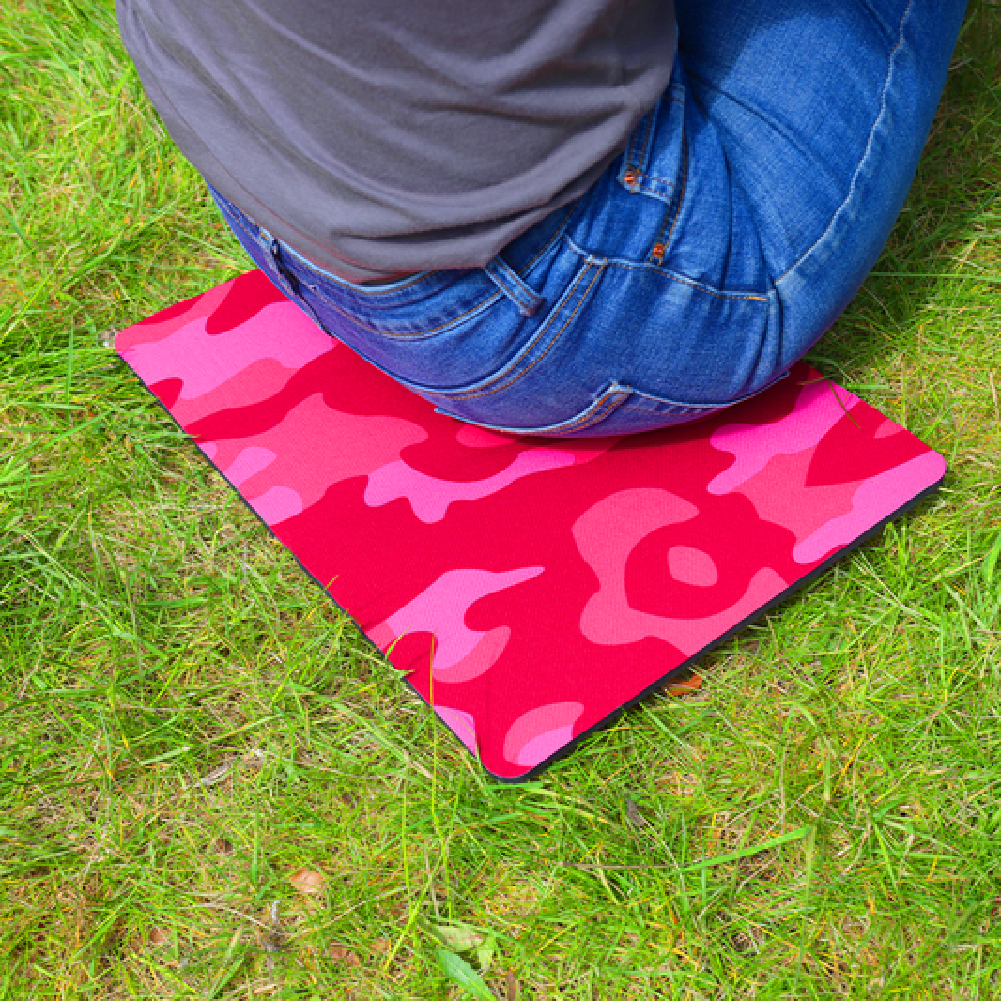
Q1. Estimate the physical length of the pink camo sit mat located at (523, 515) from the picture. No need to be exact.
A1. 39cm.

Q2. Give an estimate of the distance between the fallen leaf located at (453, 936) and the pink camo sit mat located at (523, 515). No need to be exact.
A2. 23cm.

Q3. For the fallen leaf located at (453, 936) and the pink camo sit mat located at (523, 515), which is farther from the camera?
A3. The pink camo sit mat.

